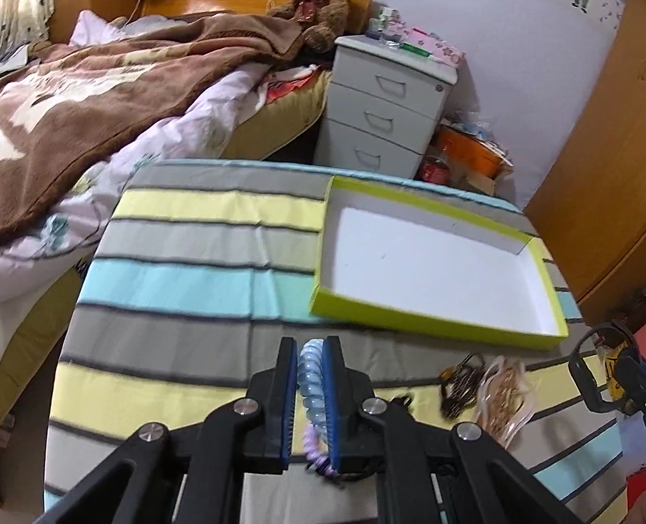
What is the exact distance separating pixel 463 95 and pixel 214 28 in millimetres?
1075

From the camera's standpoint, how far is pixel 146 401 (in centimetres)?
16.9

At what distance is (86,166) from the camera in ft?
1.21

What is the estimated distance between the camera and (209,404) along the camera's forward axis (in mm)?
180

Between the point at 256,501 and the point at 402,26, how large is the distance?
1413mm

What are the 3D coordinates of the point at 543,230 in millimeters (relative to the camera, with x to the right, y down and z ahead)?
(938, -137, 1059)

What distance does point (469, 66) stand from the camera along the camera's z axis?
105.0 cm

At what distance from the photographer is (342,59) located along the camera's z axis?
85.0cm

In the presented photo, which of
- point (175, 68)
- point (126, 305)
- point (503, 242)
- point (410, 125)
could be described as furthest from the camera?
point (410, 125)

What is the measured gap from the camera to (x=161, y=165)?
33.1 cm

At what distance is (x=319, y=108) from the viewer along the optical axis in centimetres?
98.0

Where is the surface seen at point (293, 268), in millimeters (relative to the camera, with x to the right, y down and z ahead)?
(-26, 6, 269)

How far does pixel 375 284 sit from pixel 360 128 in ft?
2.90

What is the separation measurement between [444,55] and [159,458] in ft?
4.36

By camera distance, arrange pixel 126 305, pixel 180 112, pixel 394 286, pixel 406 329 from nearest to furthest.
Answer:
pixel 126 305
pixel 406 329
pixel 394 286
pixel 180 112

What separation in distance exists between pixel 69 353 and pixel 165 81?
756 millimetres

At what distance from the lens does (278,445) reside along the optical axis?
0.200 feet

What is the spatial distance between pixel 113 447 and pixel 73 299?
1.274 feet

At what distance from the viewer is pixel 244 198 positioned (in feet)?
1.03

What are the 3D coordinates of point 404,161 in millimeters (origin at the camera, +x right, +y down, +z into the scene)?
(293, -360, 1035)

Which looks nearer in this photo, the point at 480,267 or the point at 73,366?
the point at 73,366

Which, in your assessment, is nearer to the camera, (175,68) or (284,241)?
(284,241)

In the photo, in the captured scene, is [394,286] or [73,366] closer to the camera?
[73,366]
